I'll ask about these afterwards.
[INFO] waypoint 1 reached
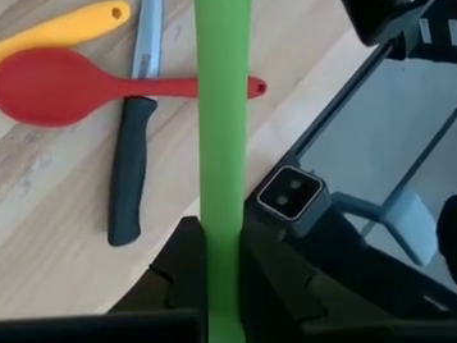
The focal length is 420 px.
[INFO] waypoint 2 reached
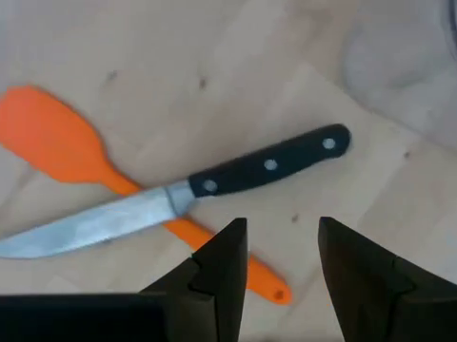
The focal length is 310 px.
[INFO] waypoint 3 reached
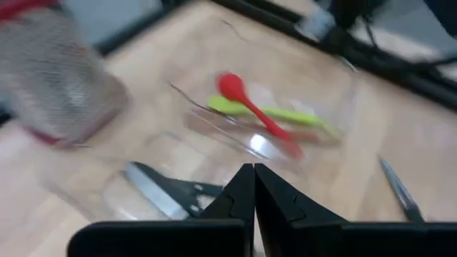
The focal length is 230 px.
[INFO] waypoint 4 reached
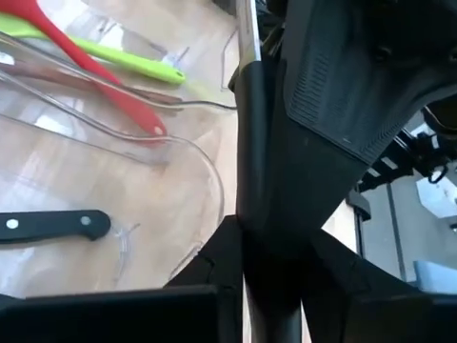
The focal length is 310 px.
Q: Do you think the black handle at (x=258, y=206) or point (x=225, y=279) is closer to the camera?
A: point (x=225, y=279)
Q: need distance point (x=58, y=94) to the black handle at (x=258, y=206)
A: 22.4 cm
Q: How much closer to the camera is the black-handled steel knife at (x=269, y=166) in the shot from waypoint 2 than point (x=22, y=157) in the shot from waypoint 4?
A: 4.1 cm
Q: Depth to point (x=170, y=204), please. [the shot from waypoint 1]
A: 31.4 cm
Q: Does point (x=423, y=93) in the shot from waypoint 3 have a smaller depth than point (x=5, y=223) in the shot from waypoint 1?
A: no
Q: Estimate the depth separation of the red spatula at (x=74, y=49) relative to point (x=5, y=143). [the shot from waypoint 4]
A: 3.8 cm
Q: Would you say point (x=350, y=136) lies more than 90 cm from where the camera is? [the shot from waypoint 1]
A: yes
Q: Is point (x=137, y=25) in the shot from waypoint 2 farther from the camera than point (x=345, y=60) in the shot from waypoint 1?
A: no
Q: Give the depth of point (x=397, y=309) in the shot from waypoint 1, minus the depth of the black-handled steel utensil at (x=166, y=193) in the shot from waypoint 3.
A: 40.9 cm
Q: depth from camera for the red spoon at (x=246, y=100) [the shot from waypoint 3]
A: 40.2 cm
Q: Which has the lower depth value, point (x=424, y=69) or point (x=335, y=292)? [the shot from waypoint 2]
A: point (x=335, y=292)
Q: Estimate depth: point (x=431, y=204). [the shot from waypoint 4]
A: 292.9 cm
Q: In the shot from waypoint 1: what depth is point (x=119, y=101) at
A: 26.1 cm
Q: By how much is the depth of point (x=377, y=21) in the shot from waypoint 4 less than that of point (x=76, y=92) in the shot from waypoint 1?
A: 15.0 cm
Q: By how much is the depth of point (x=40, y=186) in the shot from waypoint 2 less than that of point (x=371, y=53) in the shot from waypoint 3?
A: 31.6 cm
